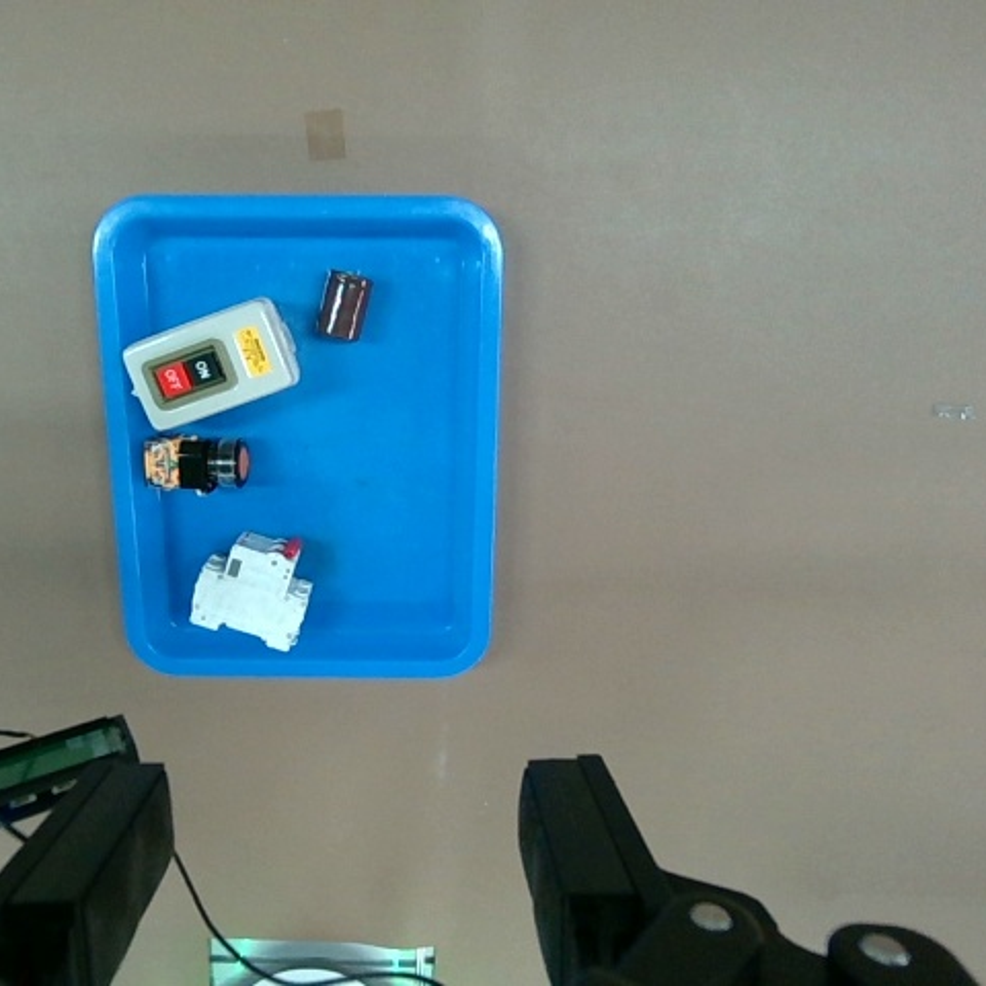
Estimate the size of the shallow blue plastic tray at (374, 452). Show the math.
True span: about 32.8 cm
Edges: (294, 674), (299, 197)
Span in pixels = sqrt((299 - 294)^2 + (674 - 197)^2) = 477 px
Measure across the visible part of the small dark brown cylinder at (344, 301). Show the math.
True span: about 4.2 cm
Edges: (335, 338), (351, 275)
Span in pixels = sqrt((351 - 335)^2 + (338 - 275)^2) = 65 px
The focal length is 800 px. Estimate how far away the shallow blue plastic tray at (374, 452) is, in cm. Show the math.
Distance = focal length * true span / span in pixels = 800 * 32.8 / 477 = 55.0 cm
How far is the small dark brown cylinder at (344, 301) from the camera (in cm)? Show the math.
Distance = focal length * true span / span in pixels = 800 * 4.2 / 65 = 51.7 cm
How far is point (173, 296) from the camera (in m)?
0.543
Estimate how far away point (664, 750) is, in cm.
63.6
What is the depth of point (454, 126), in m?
0.515
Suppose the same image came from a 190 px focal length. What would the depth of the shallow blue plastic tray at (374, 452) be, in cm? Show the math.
Distance = focal length * true span / span in pixels = 190 * 32.8 / 477 = 13.1 cm
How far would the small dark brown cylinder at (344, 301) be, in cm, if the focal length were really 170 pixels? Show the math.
Distance = focal length * true span / span in pixels = 170 * 4.2 / 65 = 11.0 cm
